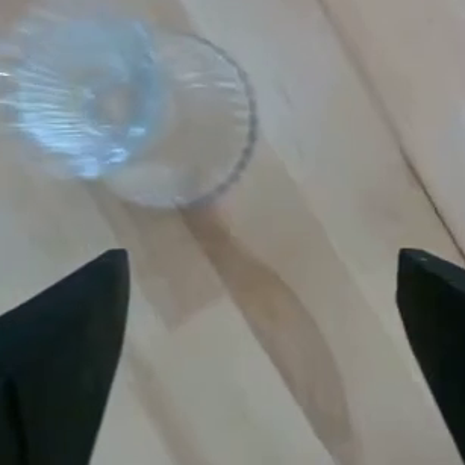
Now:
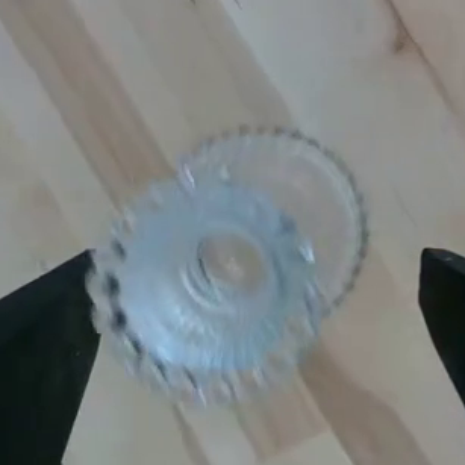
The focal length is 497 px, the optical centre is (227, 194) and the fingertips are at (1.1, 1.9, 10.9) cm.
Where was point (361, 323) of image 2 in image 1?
[256, 205]
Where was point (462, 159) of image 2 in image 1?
[333, 55]
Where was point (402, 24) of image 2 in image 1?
out of view
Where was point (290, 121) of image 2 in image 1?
[189, 25]
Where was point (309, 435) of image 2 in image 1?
[210, 299]
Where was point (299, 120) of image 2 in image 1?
[197, 24]
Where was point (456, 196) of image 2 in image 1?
[328, 85]
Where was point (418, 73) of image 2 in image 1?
out of view
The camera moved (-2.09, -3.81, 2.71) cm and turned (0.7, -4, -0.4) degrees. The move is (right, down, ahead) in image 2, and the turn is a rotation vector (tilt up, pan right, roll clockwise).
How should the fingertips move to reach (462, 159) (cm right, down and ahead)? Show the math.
Same point in image 1: (333, 55)
Lens distortion: small
With the camera's turn undone = (333, 55) rotated by (-0.7, 4, 0.4) degrees = (370, 60)
Disparity in y = 60 - 159 = -99 px
Pixels from centre = 60 - 194 = -134 px
Depth = (focal length * move down - pixels from centre * move ahead) / disparity = (497 * (-3.81) - (-134) * 2.71) / (-99) = (-1893.57 - (-363.14)) / (-99) = -1530.43 / (-99) = 15.5 cm
Right of the camera = (x - centre x) * depth / focal length = (462 - 227) * 15.5 / 497 = 7.3 cm
Down from the camera = (y - centre y) * depth / focal length = (159 - 194) * 15.5 / 497 = -1.1 cm
Offset = (right, down, depth) - fingertips = (7.3, -1.1, 15.5) - (1.1, 1.9, 10.9) = (6.2, -3.0, 4.6) cm
Would closing now pinch that exact spot? no
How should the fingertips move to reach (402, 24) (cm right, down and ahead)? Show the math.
Same point in image 1: out of view, so can't triangulate
Estimated depth ≈ 15.6 cm
Right of the camera = (x - centre x) * depth / focal length = (402 - 227) * 15.6 / 497 = 5.5 cm
Down from the camera = (y - centre y) * depth / focal length = (24 - 194) * 15.6 / 497 = -5.3 cm
Offset = (right, down, depth) - fingertips = (5.5, -5.3, 15.6) - (1.1, 1.9, 10.9) = (4.4, -7.2, 4.7) cm
Would closing now pinch that exact spot? no
